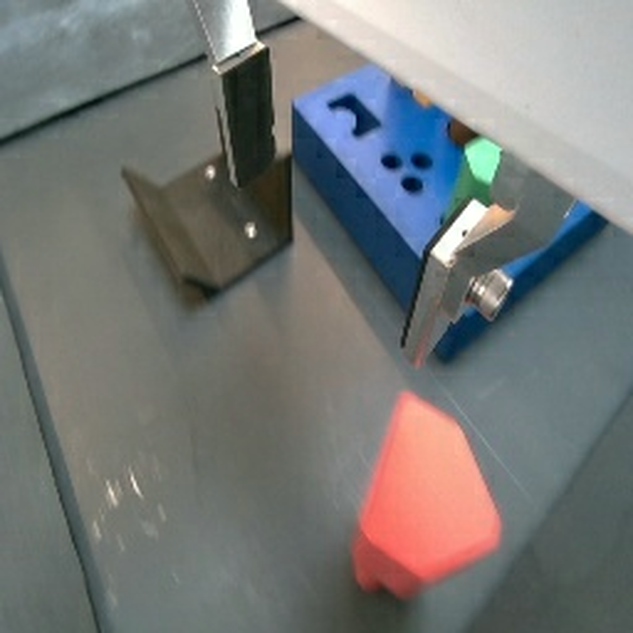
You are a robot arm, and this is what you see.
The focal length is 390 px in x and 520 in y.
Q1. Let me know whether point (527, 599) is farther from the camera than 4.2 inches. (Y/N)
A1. Y

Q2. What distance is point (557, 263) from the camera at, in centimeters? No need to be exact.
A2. About 34 centimeters from the camera.

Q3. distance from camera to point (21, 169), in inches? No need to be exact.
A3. That's 16 inches.

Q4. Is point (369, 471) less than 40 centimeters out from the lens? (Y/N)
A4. Y

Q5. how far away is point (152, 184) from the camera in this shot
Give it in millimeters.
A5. I'd estimate 366 millimeters.

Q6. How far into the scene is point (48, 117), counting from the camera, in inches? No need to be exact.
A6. Its depth is about 17 inches.

